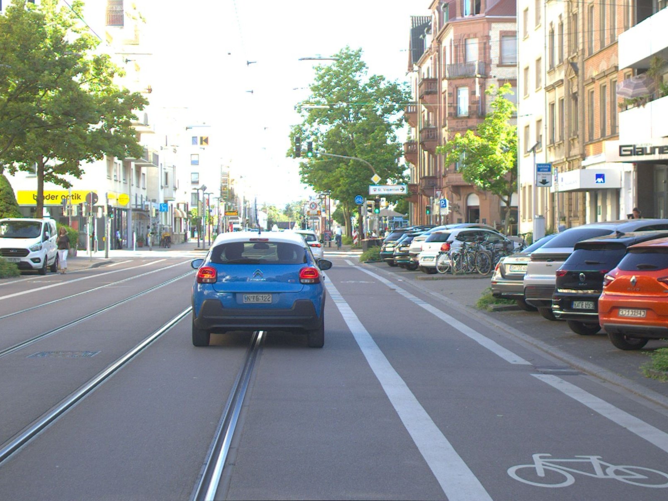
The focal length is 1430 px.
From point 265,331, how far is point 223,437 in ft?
23.2

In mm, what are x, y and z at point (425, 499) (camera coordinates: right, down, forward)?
(519, 1411, 8175)

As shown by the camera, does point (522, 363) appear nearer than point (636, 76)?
Yes

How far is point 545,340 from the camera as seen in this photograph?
20250mm

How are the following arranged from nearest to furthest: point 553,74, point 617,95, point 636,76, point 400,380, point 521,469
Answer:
point 521,469 → point 400,380 → point 636,76 → point 617,95 → point 553,74

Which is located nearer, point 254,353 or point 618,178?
point 254,353

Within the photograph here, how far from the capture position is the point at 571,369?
16.6 meters

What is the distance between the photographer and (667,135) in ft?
152

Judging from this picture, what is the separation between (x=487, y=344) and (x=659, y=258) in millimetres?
3506

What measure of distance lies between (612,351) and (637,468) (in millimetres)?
8699

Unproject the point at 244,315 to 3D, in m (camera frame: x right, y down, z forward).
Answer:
(-1.09, 0.78, 17.33)

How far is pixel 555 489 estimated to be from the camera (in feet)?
28.1

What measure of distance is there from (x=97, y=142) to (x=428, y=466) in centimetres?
4682

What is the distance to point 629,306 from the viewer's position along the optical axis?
17.2m

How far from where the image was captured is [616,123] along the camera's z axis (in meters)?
57.0

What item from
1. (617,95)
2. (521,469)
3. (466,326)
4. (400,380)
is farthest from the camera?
(617,95)

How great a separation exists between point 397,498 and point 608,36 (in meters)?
52.3

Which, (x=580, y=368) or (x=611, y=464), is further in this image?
(x=580, y=368)

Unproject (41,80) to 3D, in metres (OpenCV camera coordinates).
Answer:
(-9.20, -5.32, 44.86)

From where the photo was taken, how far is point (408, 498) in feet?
26.8

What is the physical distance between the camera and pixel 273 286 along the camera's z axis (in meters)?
17.4

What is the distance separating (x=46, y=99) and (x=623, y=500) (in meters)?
40.2

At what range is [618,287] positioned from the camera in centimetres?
1749
